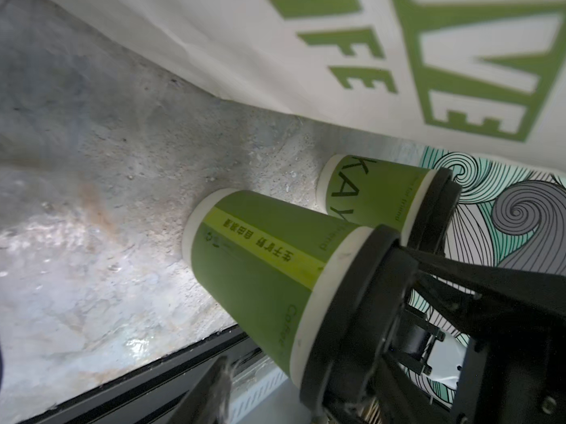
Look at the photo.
### For alignment with the olive-green cup at 258,267, is a left correction of the hand required?
Yes.

### Is the black lid at 346,312 rightward of where the gripper currently is?
Yes.

### How much farther forward along the tool axis is the olive-green cup at 258,267 than the fingertips, in inches? Use a full sentence.
The forward distance from the fingertips along the approach axis to the olive-green cup at 258,267 is 1.6 inches.

### How far is it, along the gripper's heading, from the fingertips to the black lid at 346,312, in inches? Use a full sentence.
In the pointing direction, the distance still to close between the jaws and the black lid at 346,312 is 0.6 inches.

